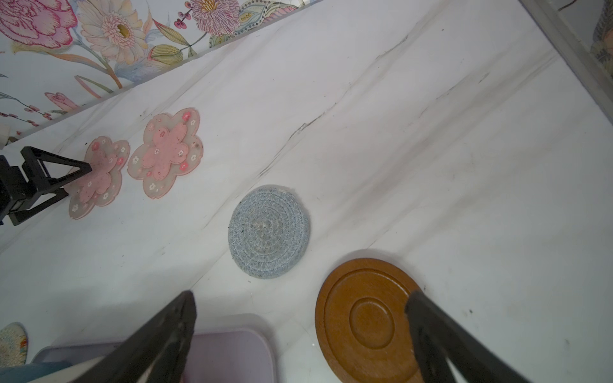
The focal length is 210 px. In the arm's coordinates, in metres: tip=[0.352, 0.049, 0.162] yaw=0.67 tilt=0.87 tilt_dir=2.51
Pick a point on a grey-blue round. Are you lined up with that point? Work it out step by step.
Grey-blue round: pixel (268, 232)
Spot straight below the gripper: (337, 282)
Offset right in the picture ≈ -0.084 m
Offset up in the picture ≈ 0.052 m
Picture right, in the arm's axes = (cos(yaw), sin(yaw)) = (cos(0.67), sin(0.67)) = (0.784, 0.621)
Picture up, in the arm's axes = (-sin(yaw), cos(yaw)) = (-0.621, 0.784)
Move = offset right * picture right + offset up * picture up = -0.084 * (0.784, 0.621) + 0.052 * (-0.621, 0.784) = (-0.098, -0.011) m
Target = tip + move = (0.352, 0.049) + (-0.098, -0.011) = (0.254, 0.038) m
Length of the move = sqrt((-0.098)^2 + (-0.011)^2) = 0.099 m
Lined up (within 0.02 m)? 0.099 >= 0.02, so no
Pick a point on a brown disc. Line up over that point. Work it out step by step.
Brown disc: pixel (368, 318)
Spot straight below the gripper: (337, 282)
Offset right in the picture ≈ 0.027 m
Offset up in the picture ≈ -0.030 m
Picture right, in the arm's axes = (cos(yaw), sin(yaw)) = (cos(0.67), sin(0.67)) = (0.784, 0.621)
Picture up, in the arm's axes = (-sin(yaw), cos(yaw)) = (-0.621, 0.784)
Move = offset right * picture right + offset up * picture up = 0.027 * (0.784, 0.621) + (-0.030) * (-0.621, 0.784) = (0.040, -0.007) m
Target = tip + move = (0.352, 0.049) + (0.040, -0.007) = (0.392, 0.042) m
Length of the move = sqrt(0.040^2 + (-0.007)^2) = 0.041 m
Lined up to begin with (within 0.02 m)? 0.041 >= 0.02, so no
